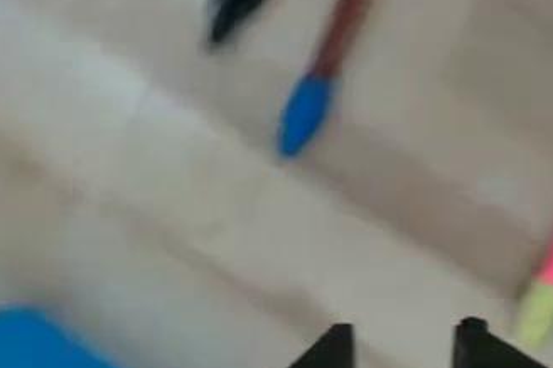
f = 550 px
How far to the left or right of where the gripper is pointing is the pink pencil, in meters?
Answer:
Right: 0.053 m
Along the gripper's axis, how far is the pink pencil ahead of the jaws, in meters?
Answer:
0.060 m
